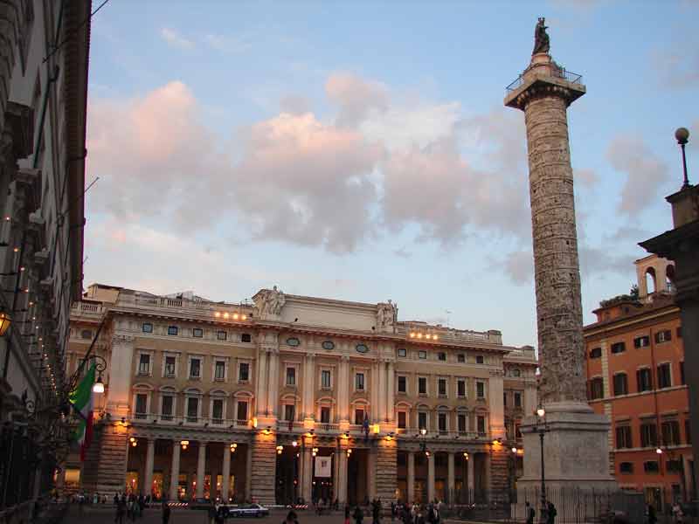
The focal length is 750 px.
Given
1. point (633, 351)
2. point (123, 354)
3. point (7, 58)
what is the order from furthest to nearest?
point (123, 354) > point (633, 351) > point (7, 58)

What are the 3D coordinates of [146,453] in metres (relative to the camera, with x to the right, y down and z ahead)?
(-14.63, 13.81, 54.06)

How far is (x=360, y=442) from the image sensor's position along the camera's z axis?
5872 cm

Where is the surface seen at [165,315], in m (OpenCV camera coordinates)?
(-13.44, 3.93, 54.84)

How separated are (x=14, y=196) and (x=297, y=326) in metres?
46.7

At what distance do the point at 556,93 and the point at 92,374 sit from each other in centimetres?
2223

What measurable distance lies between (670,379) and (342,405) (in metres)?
26.2

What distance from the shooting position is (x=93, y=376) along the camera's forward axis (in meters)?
22.2

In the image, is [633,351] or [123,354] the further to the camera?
[123,354]

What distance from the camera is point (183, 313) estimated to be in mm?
55781

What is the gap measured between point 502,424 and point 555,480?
1450 inches

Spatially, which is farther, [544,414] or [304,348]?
[304,348]

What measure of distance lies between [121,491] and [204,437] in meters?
6.85

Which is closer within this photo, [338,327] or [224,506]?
[224,506]

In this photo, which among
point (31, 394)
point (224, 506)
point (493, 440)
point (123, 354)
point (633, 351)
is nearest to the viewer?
point (31, 394)

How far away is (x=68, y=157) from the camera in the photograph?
21.5 m

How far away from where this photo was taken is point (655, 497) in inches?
1576

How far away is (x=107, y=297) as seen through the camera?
61844 millimetres

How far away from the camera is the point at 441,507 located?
3816cm

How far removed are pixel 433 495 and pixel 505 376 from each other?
13.7 meters

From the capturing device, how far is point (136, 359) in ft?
177

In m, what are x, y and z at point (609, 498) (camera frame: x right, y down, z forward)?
(9.34, 8.49, 26.97)

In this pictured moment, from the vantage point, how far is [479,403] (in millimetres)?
63875
